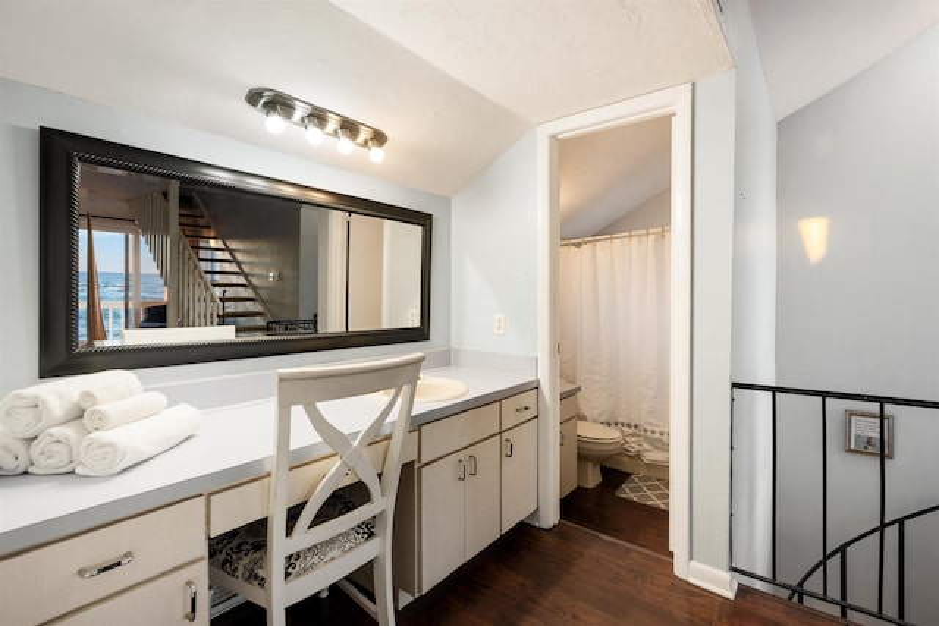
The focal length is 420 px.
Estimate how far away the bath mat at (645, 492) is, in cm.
280.3
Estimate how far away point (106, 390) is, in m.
1.065
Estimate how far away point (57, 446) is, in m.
0.919
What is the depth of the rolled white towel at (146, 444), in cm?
95.6
